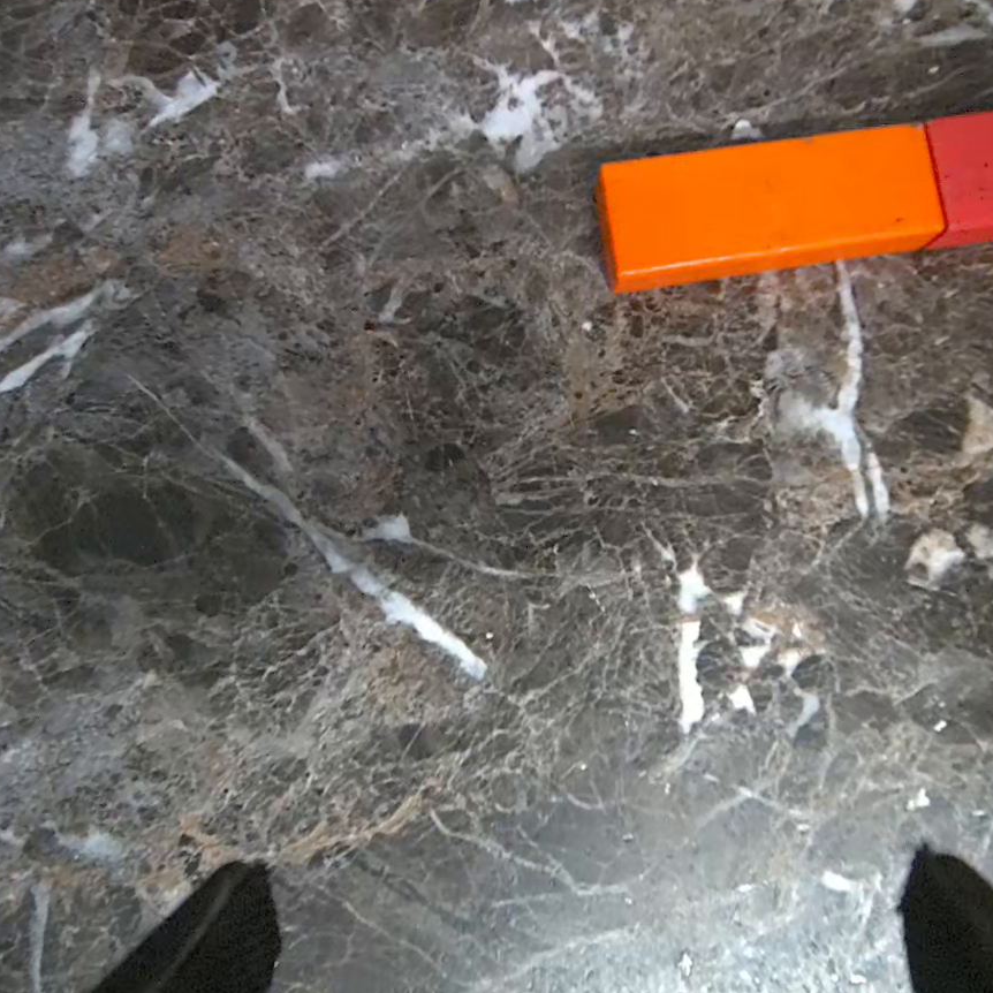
From end to end, how long is the orange block near (x=770, y=205) in meters? Number only.
=> 0.090
More than 0.05 m wide: is that true of the orange block near (x=770, y=205)? Yes or no?
=> no
